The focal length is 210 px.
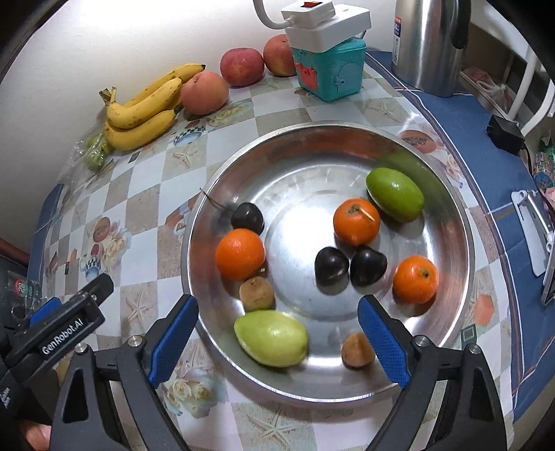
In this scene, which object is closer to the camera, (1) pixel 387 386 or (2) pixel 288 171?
(1) pixel 387 386

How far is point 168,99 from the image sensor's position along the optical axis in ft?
0.821

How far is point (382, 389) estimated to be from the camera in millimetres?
101

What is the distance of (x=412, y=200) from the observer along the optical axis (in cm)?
14.0

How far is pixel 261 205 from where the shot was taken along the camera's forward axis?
0.199 meters

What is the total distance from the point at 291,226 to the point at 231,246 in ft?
0.199

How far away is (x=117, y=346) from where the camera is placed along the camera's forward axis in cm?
18.0

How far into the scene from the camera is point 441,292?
130mm

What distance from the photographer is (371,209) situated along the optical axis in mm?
145

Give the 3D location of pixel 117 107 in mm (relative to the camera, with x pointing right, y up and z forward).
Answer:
(-286, 237, 247)

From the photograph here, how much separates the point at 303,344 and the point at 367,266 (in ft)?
0.230

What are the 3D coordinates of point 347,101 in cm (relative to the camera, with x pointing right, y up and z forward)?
(9.5, 18.5, 23.4)

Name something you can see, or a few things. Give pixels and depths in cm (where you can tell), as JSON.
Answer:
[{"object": "pale green guava", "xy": [271, 337], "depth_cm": 12.7}, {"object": "steel bowl", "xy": [461, 222]}]

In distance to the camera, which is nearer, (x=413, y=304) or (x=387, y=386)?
(x=387, y=386)

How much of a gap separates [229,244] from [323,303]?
8.6 cm

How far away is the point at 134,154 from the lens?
0.948 ft

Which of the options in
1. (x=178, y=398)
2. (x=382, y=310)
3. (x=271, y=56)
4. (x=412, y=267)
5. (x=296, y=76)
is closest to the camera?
(x=382, y=310)

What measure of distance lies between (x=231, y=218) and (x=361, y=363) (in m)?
0.158
